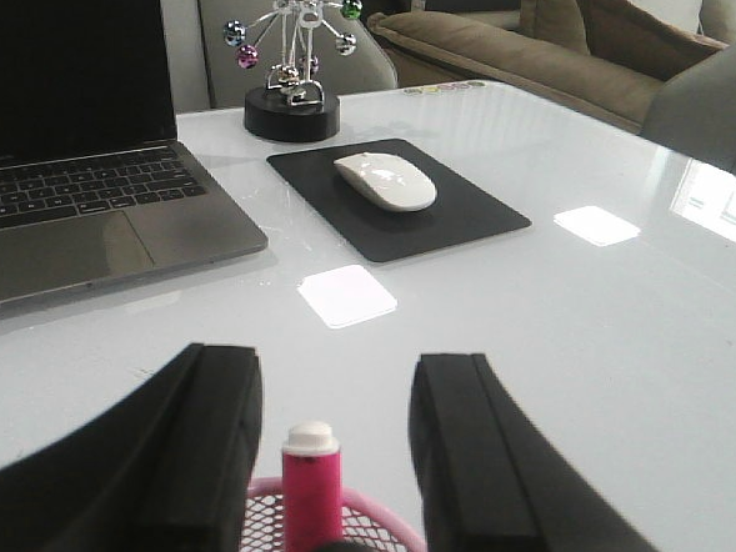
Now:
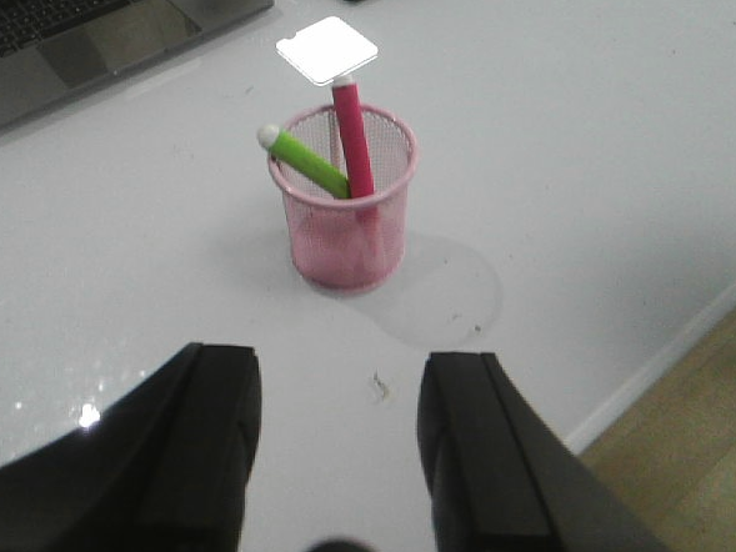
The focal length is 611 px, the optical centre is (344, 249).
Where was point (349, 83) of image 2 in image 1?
[327, 455]
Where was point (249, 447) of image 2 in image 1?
on the gripper
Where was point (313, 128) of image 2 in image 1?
hidden
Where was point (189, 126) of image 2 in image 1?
[68, 413]
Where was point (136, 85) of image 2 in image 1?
[25, 327]
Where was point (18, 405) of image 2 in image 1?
out of view
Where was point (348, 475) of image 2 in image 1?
out of view
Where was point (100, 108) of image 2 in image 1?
out of view
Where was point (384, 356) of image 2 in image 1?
out of view
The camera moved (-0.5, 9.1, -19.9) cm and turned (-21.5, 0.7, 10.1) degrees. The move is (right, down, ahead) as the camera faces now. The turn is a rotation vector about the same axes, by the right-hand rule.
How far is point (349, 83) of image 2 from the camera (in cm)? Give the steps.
Same point in image 1: (327, 455)
Lens distortion: small
Without the rotation = (327, 455) rotated by (21.5, -0.7, -10.1) degrees = (335, 220)
Shift in y = 220 - 83 = 137 px
Pixels from centre = 220 - 249 = -29 px
Depth = (focal length * move down - pixels from centre * move ahead) / shift = (611 * 9.1 - (-29) * (-19.9)) / 137 = (5560.1 - 577.1) / 137 = 4983 / 137 = 36.4 cm
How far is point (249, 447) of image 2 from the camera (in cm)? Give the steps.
Same point in image 1: it moves with the camera, so can't triangulate
Estimated depth ~ 10.4 cm
